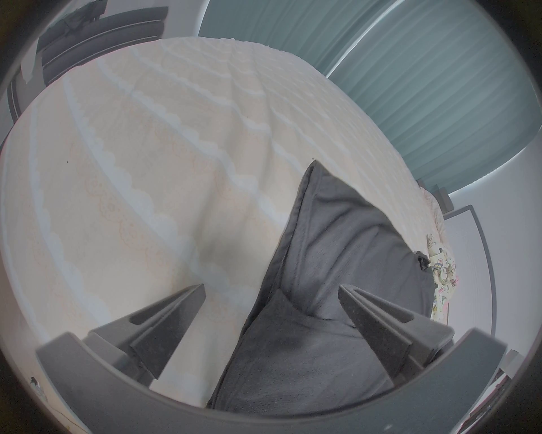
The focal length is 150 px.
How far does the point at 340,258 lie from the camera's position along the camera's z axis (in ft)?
0.485

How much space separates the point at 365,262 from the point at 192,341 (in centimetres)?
20.5

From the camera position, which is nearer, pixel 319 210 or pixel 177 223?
pixel 177 223

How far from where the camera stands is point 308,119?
0.825 feet

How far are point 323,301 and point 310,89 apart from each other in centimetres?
55.8

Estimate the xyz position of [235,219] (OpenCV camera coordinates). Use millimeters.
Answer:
(-28, 2, 118)

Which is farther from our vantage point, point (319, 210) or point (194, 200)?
point (319, 210)

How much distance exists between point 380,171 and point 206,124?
1.509ft

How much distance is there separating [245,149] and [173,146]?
73mm

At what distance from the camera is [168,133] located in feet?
0.376

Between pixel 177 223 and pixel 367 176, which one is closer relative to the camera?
pixel 177 223

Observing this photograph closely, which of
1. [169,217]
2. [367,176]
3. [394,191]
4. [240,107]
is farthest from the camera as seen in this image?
[394,191]

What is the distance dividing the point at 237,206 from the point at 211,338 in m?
0.103

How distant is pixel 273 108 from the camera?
21.0 centimetres

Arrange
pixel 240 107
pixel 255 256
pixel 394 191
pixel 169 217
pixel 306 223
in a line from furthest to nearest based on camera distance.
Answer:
1. pixel 394 191
2. pixel 240 107
3. pixel 306 223
4. pixel 255 256
5. pixel 169 217

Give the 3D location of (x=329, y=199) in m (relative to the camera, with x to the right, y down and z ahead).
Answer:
(0.072, -0.021, 0.170)

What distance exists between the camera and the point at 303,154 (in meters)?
0.193

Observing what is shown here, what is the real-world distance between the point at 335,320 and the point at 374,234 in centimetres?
14.7

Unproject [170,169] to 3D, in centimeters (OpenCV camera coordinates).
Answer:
(-8.4, -4.0, 10.6)

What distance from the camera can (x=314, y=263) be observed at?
0.430 feet

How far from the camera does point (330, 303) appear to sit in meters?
0.122

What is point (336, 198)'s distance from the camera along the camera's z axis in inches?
6.94

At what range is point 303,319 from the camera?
0.105 meters
